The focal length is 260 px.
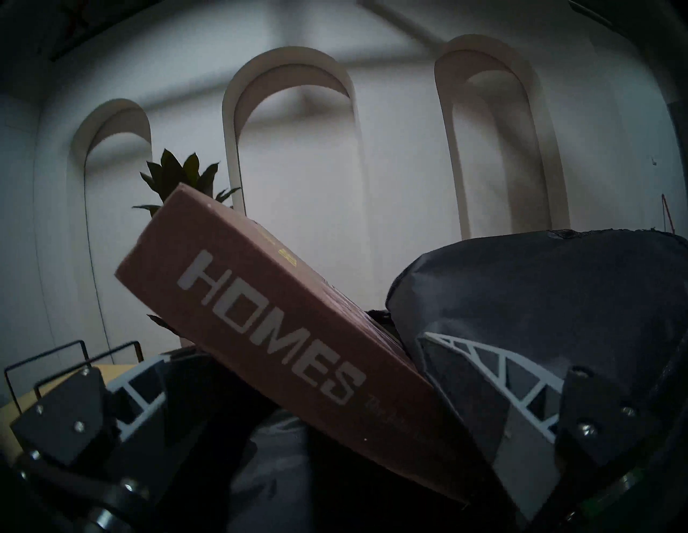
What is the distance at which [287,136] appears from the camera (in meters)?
1.634

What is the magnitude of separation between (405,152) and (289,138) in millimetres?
741

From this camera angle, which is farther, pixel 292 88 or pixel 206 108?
pixel 292 88

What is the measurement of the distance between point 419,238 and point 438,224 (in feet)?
0.449

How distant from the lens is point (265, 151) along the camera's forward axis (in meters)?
1.643

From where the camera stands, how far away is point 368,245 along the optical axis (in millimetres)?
1683

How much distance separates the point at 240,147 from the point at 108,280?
4.497ft

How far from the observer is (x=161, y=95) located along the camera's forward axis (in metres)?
1.420

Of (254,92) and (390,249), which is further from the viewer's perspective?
(254,92)

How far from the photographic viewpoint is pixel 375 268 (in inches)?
66.11

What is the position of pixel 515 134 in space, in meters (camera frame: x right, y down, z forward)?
(1.220, -0.896, 1.618)

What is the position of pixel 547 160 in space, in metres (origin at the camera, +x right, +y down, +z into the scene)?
(1.424, -0.710, 1.564)

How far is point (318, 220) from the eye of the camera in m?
1.675

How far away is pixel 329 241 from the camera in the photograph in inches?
66.32

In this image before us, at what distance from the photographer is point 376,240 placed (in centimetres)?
150.2

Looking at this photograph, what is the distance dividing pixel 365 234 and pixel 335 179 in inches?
15.75

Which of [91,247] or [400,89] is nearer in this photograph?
[400,89]

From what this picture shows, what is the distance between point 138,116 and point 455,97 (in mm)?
2217

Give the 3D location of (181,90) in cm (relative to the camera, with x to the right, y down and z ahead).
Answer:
(-97.6, -108.0, 142.1)

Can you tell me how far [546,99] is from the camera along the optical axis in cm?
141.4

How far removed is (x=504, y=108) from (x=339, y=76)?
45.25 inches
